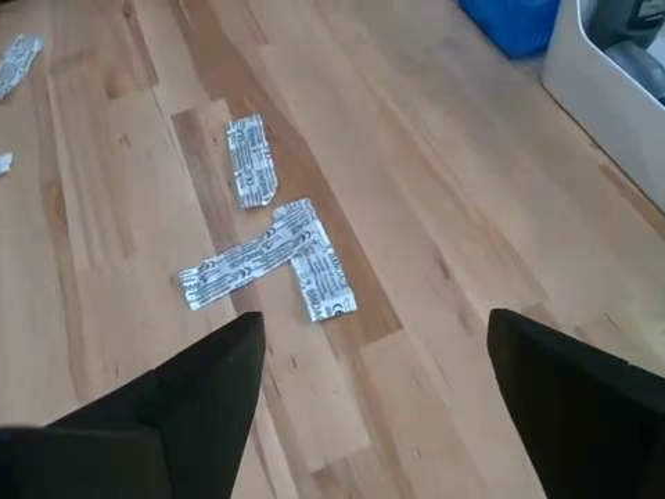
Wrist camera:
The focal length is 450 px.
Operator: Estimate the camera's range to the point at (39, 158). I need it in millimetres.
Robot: Around 340mm
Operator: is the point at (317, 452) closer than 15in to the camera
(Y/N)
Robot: Y
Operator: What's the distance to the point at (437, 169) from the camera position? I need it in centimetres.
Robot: Around 32cm
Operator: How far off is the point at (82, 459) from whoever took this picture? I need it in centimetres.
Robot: Around 4cm
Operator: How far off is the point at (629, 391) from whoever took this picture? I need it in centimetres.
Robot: Around 6cm
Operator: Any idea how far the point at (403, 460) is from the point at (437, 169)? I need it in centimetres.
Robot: Around 19cm
